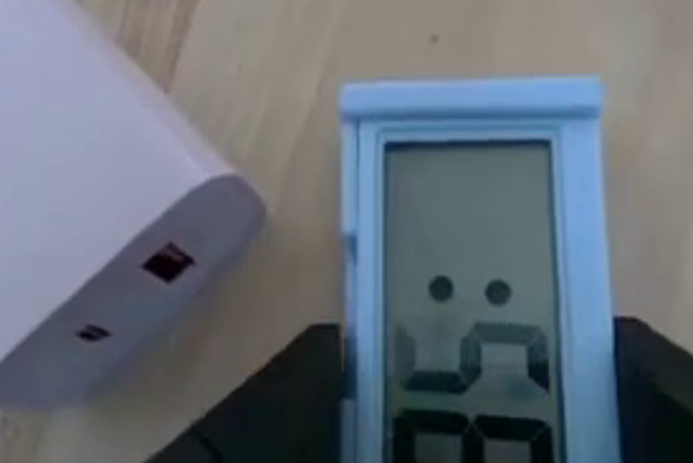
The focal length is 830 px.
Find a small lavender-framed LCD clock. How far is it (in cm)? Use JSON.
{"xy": [484, 428], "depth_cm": 9.6}
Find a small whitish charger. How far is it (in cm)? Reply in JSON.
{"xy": [29, 185], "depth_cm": 9.7}
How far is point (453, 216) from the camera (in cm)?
10.3
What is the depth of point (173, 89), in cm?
12.9
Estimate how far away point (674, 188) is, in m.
0.117
